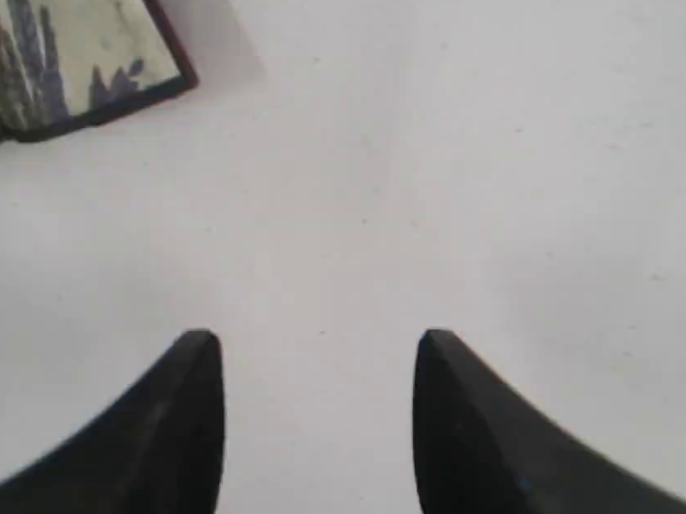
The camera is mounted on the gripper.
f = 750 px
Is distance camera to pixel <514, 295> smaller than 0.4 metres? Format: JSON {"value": true}
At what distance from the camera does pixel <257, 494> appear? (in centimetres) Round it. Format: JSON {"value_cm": 22}
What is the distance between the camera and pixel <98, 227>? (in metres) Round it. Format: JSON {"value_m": 0.19}
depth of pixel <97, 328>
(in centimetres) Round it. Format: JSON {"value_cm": 21}
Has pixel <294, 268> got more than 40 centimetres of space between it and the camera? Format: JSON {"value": false}
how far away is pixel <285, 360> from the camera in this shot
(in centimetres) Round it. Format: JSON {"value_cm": 19}
